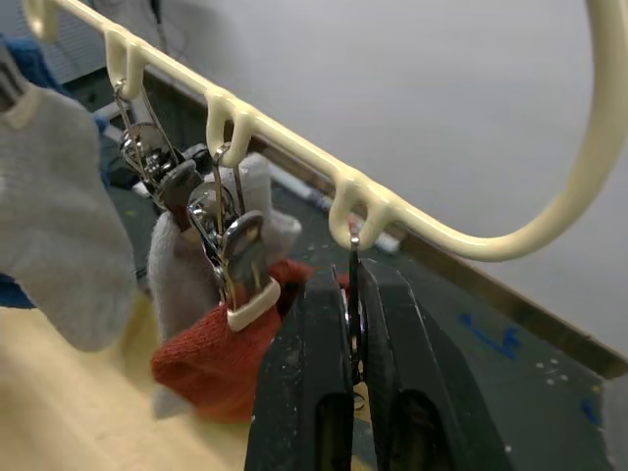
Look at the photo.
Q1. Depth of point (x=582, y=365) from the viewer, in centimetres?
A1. It's 101.4 centimetres away.

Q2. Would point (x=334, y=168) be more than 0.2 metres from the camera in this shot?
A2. No

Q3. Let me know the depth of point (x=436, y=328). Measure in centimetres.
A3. Its depth is about 7.1 centimetres.

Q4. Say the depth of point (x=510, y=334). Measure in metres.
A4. Roughly 1.054 metres.

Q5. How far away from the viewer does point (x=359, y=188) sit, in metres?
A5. That's 0.093 metres.

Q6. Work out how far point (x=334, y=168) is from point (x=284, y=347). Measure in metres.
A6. My estimate is 0.047 metres.

